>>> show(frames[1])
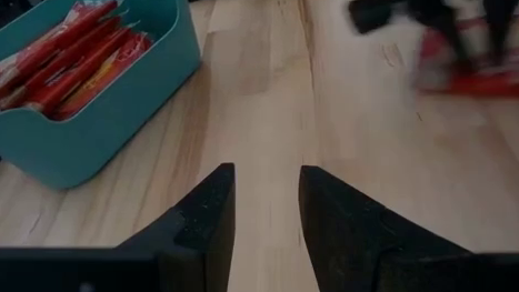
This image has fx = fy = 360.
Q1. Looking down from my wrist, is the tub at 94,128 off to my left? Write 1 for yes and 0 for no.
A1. 1

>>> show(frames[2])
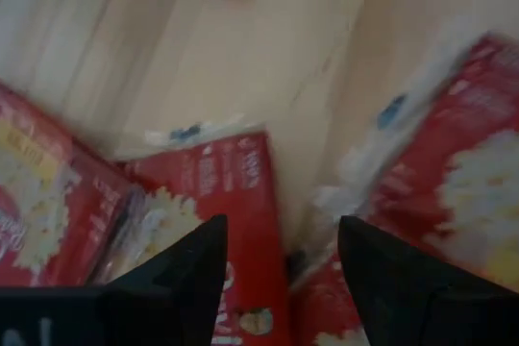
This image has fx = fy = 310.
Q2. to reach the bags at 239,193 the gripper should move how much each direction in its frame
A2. 19 millimeters left, 1 millimeter up and 30 millimeters forward

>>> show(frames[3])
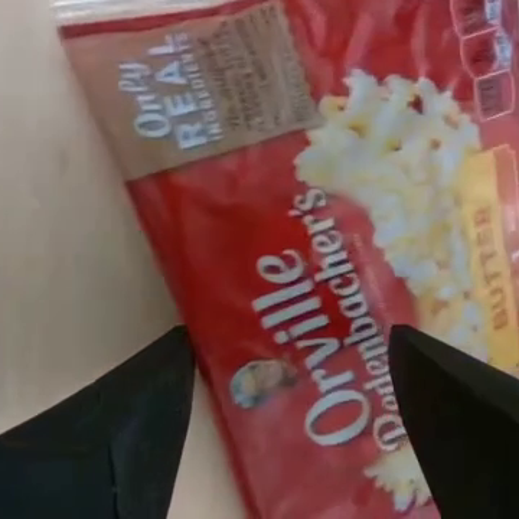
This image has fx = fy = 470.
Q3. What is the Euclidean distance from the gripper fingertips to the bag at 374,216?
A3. About 35 millimeters

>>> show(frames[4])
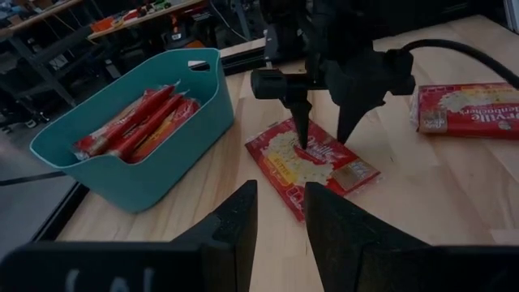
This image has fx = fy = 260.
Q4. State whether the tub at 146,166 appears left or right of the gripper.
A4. Left

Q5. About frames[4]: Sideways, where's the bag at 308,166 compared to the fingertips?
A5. 49 millimeters right

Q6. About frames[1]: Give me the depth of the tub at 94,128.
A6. About 344 millimeters

